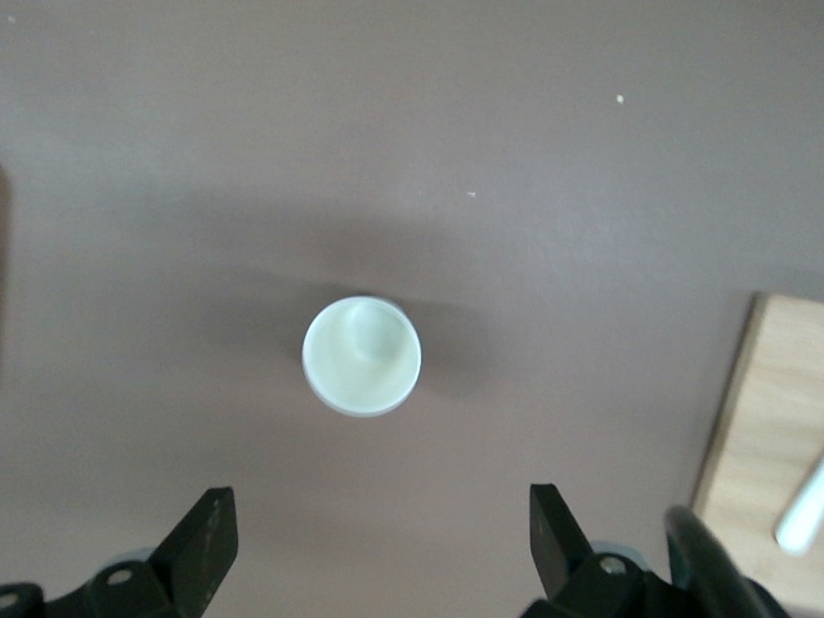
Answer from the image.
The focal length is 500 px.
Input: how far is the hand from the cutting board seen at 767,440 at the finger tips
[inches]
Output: 14.0 inches
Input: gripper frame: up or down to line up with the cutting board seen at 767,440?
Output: down
